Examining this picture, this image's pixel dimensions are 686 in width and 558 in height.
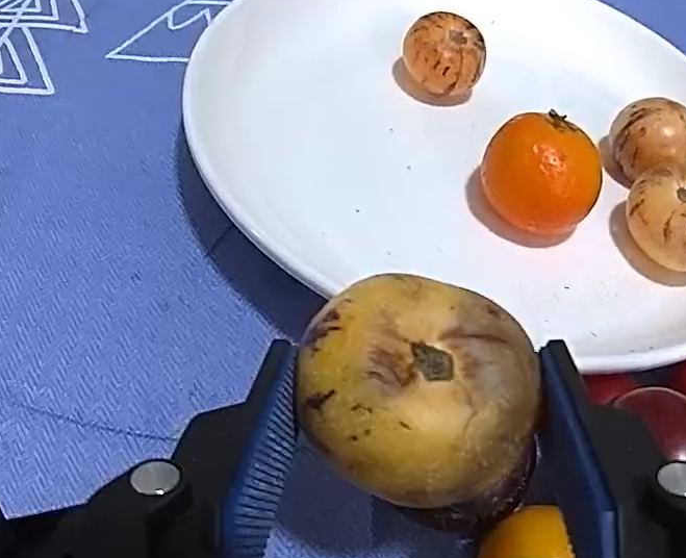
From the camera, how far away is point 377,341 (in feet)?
0.351

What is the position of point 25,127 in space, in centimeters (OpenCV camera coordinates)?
(-14.1, -6.1, 25.0)

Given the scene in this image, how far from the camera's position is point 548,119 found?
216mm

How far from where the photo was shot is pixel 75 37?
0.955ft

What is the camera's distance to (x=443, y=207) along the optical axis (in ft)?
0.789

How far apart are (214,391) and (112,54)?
0.608 feet

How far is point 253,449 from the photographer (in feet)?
0.304

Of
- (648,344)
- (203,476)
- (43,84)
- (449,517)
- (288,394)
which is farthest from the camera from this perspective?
(43,84)

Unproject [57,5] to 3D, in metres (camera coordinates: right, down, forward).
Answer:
(-0.163, -0.145, 0.307)

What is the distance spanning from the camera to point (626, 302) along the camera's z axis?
0.715 ft

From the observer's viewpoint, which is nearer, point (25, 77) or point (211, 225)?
point (211, 225)

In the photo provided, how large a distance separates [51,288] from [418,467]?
0.155 meters

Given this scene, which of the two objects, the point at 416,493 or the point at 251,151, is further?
the point at 251,151

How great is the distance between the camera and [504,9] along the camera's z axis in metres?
0.323

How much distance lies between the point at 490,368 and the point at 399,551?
0.088m

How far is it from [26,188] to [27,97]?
0.060 m

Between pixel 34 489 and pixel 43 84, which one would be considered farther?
pixel 43 84

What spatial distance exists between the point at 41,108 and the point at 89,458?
16.4 cm

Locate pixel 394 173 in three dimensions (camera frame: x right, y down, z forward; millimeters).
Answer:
(20, -41, 248)

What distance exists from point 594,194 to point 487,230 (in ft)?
0.139

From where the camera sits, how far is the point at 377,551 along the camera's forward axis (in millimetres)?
168

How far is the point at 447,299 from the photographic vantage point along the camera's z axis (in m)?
0.114

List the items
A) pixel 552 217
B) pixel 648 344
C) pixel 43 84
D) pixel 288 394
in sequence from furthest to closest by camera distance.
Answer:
pixel 43 84, pixel 552 217, pixel 648 344, pixel 288 394
